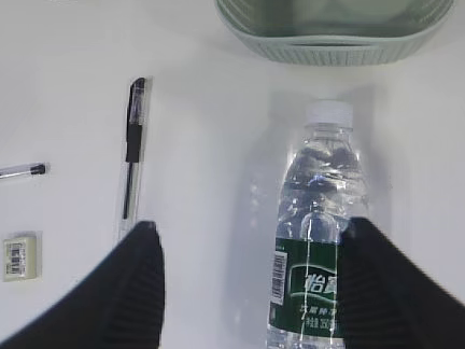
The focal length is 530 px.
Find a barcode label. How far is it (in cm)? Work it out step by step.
Pixel: (279, 256)
Edges: (276, 302), (280, 252)
Span in the image = √((280 - 276)² + (302 - 252)²) = 50 px
True span ≈ 3.0 cm
Distance = focal length · true span / span in the image = 530 · 3.0 / 50 = 31.8 cm
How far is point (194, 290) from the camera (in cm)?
38.6
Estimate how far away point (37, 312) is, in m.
0.41
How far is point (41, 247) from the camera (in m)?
0.41
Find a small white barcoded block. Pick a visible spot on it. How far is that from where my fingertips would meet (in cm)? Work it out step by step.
Where the fingertips would meet: at (246, 234), depth ≈ 12.1 cm
Small white barcoded block: at (18, 249), depth ≈ 40.6 cm
Ahead = object depth - fingertip depth = 40.6 - 12.1 = 28.5 cm
Right of the fingertips ≈ -17.6 cm
Down from the fingertips ≈ 7.0 cm
Straight-line distance = √(ahead² + right² + down²) = √(28.5² + (-17.6)² + 7.0²) = 34.2 cm
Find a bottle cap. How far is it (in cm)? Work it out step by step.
Pixel: (322, 112)
Edges: (307, 111), (352, 115)
Span in the image = √((352 - 307)² + (115 - 111)²) = 45 px
True span ≈ 3.0 cm
Distance = focal length · true span / span in the image = 530 · 3.0 / 45 = 35.3 cm
